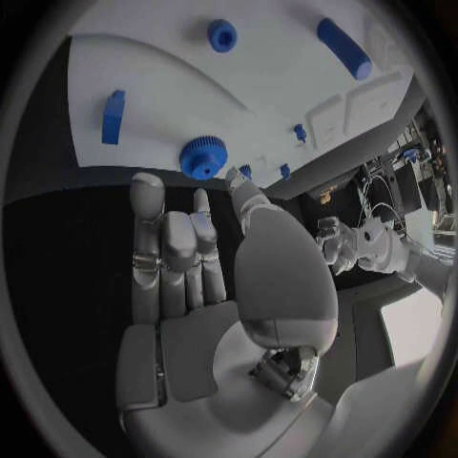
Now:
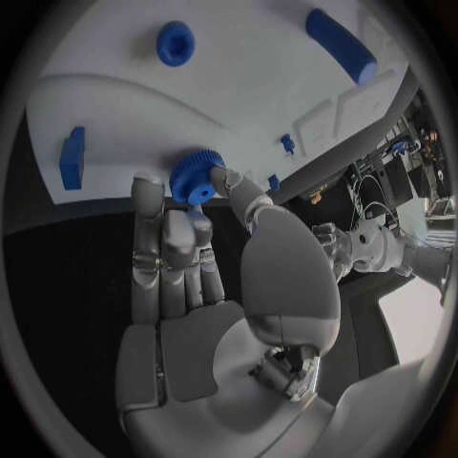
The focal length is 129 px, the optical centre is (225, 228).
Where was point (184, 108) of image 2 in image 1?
[216, 89]
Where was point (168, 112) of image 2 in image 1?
[203, 90]
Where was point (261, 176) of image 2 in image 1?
[274, 162]
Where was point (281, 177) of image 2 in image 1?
[292, 168]
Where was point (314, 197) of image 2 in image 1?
[323, 196]
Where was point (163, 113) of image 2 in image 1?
[199, 90]
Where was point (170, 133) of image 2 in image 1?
[201, 108]
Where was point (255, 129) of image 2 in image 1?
[272, 115]
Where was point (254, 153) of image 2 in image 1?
[269, 138]
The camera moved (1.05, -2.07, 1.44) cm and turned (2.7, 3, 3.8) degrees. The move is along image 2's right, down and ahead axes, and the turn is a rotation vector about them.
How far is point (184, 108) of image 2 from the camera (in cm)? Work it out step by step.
Same point in image 1: (216, 89)
Lens distortion: too large to triangulate
Depth ≈ 7.1 cm
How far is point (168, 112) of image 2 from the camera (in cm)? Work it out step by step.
Same point in image 1: (203, 90)
Lens distortion: too large to triangulate
Depth ≈ 6.8 cm
